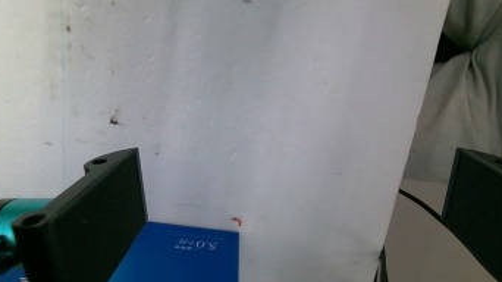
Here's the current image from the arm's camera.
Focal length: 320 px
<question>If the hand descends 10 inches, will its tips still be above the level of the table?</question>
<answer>no</answer>
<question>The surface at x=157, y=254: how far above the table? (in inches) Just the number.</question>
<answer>2.0</answer>
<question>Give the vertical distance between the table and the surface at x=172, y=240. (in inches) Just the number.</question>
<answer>1.1</answer>
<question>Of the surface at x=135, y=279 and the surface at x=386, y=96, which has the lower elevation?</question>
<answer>surface at x=386, y=96</answer>
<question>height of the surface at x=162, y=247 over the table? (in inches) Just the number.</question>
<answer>1.6</answer>
